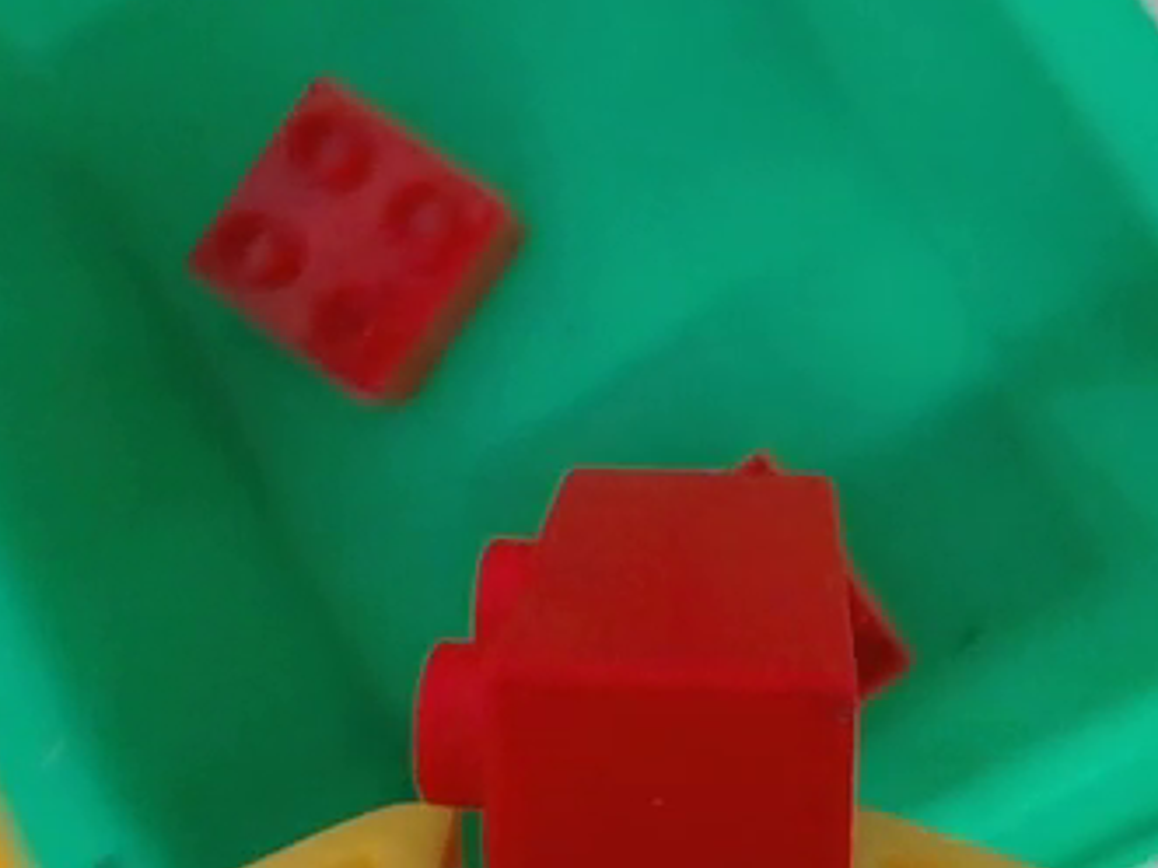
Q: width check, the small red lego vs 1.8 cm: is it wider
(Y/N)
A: Y
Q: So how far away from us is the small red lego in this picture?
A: 17.8 cm
